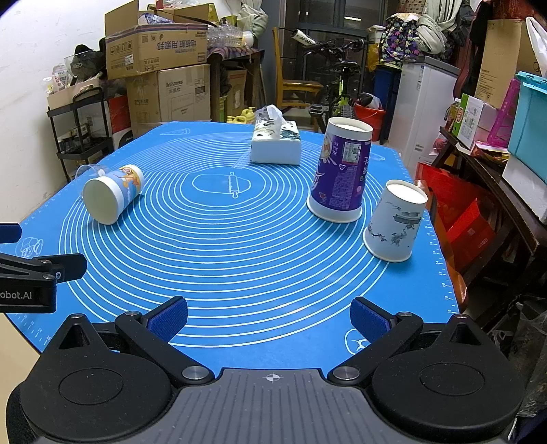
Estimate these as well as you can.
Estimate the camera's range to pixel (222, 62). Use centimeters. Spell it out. One hundred twenty centimetres
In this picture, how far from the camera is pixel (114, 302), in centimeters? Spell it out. Twenty-two centimetres
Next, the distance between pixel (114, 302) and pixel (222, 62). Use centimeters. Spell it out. One hundred forty-eight centimetres
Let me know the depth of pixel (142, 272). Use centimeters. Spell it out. Twenty-five centimetres
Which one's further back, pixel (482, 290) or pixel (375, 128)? Pixel (375, 128)
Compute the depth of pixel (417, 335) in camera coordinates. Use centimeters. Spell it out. Eight centimetres
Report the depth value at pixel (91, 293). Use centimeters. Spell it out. Twenty-two centimetres
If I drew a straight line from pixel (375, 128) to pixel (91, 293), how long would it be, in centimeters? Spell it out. Two hundred twenty centimetres
